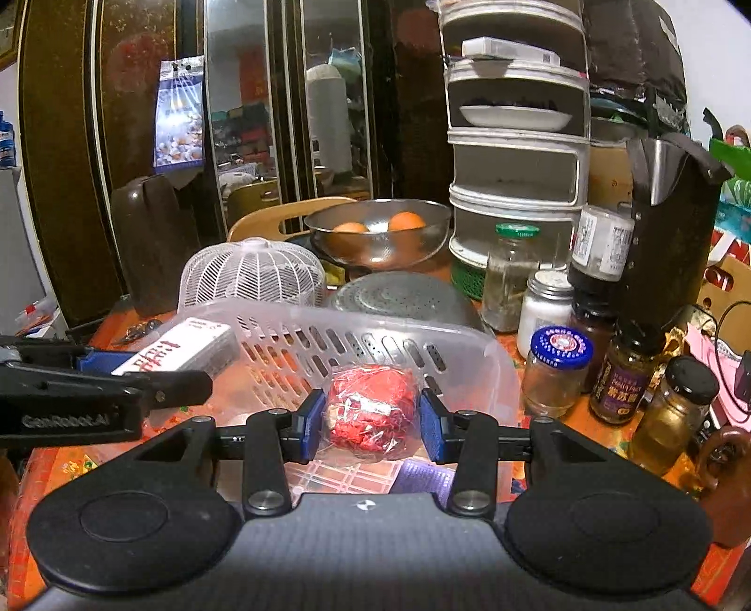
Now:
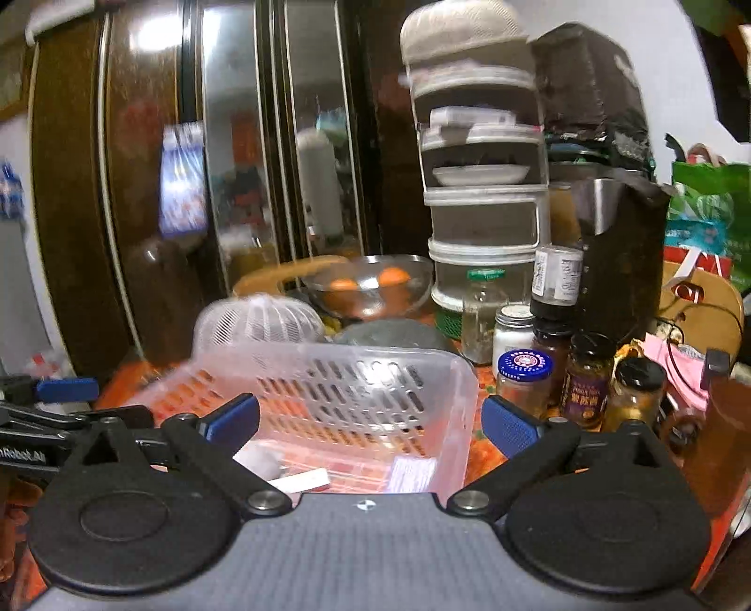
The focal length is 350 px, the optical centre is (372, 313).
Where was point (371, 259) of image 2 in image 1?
[383, 202]
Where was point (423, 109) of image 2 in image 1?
[453, 39]
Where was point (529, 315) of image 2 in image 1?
[567, 286]
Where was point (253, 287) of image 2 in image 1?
[250, 229]
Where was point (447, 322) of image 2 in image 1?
[466, 279]
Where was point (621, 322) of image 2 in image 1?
[664, 306]
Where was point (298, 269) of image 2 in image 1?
[302, 211]
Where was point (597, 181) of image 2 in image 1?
[658, 143]
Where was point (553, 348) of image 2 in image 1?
[591, 328]
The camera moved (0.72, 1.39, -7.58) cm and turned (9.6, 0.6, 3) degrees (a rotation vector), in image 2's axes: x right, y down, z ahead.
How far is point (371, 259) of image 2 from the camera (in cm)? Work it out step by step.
Match in image 1: (383, 202)
Lens distortion: small
Without the rotation = (383, 202) rotated by (-9.6, -0.6, -3) degrees = (375, 264)
Shift in y = 264 − 259 = 5 px, too small to triangulate
Estimated depth ≈ 91.9 cm
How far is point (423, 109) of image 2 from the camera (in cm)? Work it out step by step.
Match in image 1: (453, 39)
Lens distortion: too large to triangulate
Estimated depth ≈ 53.0 cm
